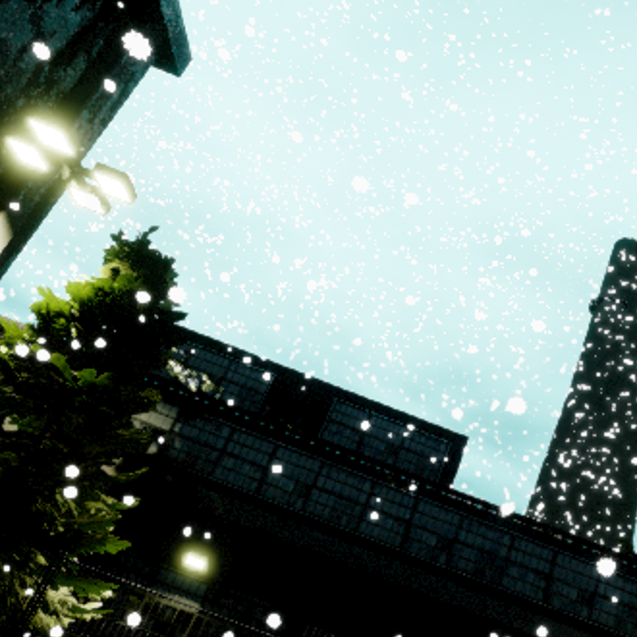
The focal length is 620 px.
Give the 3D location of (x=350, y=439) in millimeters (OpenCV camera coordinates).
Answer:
(1138, 3967, 19200)

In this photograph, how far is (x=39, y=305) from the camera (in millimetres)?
13011

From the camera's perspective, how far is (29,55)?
15179 millimetres

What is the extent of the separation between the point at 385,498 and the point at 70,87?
477 inches

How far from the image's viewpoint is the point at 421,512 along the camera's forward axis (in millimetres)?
15101

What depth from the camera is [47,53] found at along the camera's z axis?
17.8 feet

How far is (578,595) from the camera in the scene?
13.9 m

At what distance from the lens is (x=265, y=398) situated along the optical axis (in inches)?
779

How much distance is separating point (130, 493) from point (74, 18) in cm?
1066

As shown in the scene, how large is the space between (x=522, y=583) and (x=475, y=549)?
1466mm

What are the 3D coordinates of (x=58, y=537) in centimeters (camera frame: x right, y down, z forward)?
(-412, 372, 1056)

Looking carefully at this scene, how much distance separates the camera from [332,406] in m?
19.7

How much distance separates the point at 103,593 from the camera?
1213 cm

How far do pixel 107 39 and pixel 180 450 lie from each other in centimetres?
997

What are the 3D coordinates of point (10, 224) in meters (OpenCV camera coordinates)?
(-6.32, -1.71, 15.27)

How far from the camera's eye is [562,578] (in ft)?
46.4

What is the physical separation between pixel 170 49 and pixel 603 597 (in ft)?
58.5
